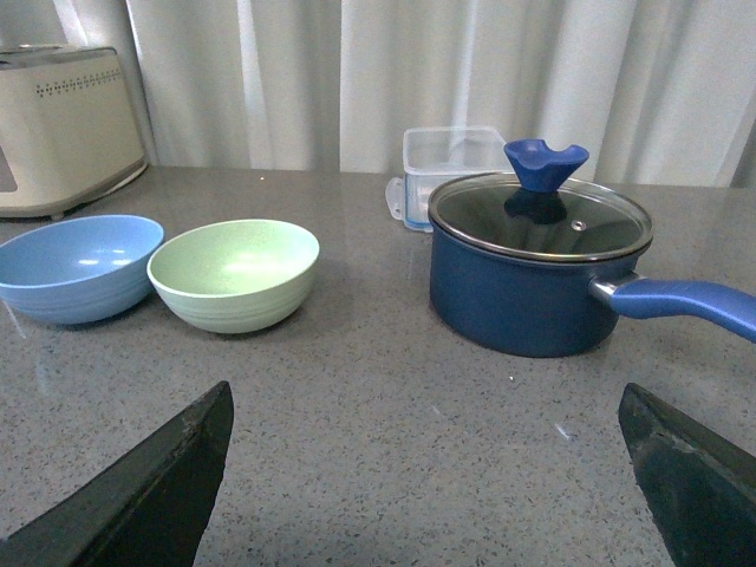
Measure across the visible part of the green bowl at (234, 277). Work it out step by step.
True size ~ 12.3 cm
Edges: (149, 276), (313, 276)
Size in the image = 313 - 149 = 164 px
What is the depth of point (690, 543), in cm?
8.1
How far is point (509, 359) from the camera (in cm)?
35.1
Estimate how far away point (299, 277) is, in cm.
35.0
